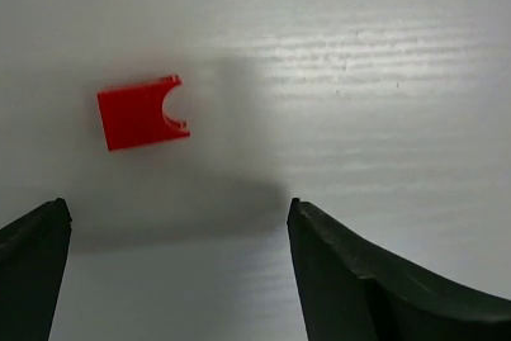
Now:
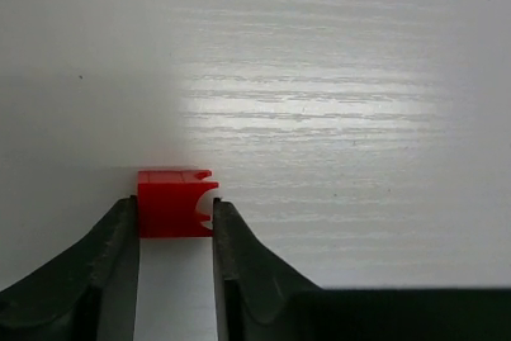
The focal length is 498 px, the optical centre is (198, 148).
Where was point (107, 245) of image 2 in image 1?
on the gripper
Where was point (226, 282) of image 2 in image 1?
on the gripper
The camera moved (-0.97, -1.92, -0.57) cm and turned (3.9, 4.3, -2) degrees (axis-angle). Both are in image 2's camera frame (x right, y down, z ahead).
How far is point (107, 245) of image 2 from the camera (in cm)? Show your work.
Same point in image 1: it moves with the camera, so can't triangulate
Depth by eye ≈ 10.5 cm
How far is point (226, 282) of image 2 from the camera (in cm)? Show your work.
Same point in image 1: it moves with the camera, so can't triangulate
Depth by eye ≈ 8.5 cm
